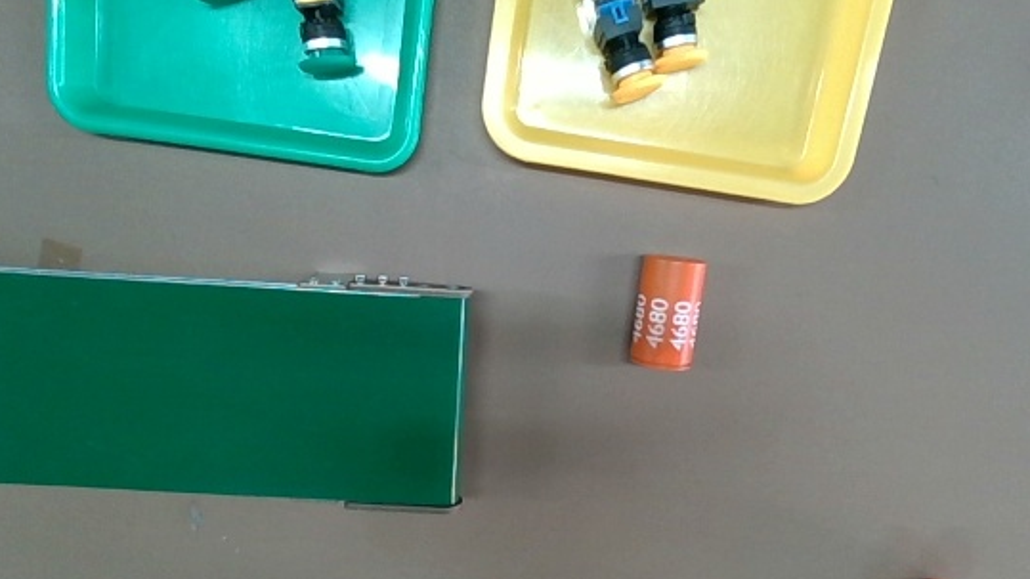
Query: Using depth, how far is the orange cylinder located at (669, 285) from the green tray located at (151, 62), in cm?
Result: 40.0
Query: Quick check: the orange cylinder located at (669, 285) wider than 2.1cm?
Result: yes
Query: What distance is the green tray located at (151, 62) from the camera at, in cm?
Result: 51.8
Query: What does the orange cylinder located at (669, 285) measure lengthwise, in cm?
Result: 8.1
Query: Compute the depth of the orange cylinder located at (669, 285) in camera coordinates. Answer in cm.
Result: 53.2
